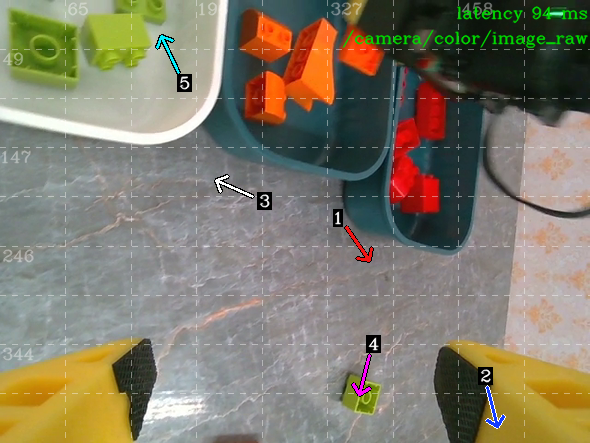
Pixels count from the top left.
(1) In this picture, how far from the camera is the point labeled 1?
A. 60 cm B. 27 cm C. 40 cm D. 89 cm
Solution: C
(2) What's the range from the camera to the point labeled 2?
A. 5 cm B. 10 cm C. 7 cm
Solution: C
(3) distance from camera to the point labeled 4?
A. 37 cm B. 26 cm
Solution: A
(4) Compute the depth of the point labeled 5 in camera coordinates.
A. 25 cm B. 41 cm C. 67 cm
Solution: A
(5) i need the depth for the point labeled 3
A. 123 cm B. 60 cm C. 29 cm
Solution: C
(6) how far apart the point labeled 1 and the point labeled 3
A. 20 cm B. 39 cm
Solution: A
